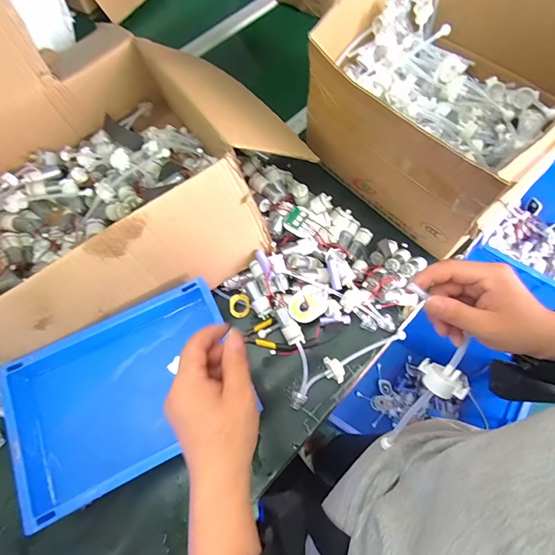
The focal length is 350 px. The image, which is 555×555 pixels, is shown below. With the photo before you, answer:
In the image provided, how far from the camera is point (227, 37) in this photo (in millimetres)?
1109

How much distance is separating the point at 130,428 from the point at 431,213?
539mm

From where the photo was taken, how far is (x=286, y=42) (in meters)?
1.03

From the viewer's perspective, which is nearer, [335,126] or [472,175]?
[472,175]

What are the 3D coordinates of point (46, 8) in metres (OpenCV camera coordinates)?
(-0.494, -0.577, 0.756)

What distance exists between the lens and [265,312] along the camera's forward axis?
0.57m

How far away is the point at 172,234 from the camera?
1.629ft

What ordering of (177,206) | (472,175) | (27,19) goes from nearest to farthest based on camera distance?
(472,175) < (177,206) < (27,19)

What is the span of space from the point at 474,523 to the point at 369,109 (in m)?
0.45

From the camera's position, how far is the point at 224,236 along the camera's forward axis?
0.54 metres

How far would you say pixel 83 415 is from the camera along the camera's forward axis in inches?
19.70

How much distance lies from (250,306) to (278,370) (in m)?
0.11

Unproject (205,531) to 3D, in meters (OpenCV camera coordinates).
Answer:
(-0.045, 0.158, 0.220)

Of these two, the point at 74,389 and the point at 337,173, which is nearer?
the point at 74,389

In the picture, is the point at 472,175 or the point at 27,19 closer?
the point at 472,175

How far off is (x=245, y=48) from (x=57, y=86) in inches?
26.77

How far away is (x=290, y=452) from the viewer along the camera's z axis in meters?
0.53

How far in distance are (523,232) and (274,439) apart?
120.7 cm

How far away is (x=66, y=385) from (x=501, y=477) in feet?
1.73

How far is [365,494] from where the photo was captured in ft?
1.15

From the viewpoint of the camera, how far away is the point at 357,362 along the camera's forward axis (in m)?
0.57

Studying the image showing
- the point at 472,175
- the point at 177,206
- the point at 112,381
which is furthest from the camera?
the point at 112,381

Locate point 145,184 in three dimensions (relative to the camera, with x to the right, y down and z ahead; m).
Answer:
(-0.219, -0.155, 0.587)
